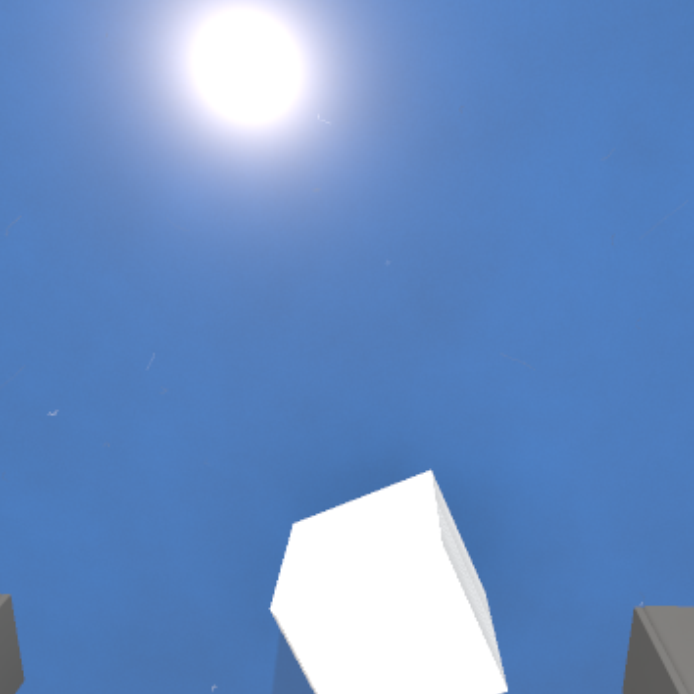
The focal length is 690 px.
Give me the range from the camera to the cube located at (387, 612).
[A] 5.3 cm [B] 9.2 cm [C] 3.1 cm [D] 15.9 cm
D

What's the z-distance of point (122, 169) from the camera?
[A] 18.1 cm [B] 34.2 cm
A

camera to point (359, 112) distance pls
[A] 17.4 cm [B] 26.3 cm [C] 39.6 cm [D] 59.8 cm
A

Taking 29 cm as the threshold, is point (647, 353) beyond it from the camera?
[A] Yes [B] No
B

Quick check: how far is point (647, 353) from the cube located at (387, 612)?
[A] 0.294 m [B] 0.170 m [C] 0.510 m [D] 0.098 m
D

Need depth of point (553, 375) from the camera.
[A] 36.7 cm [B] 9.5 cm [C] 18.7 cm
C

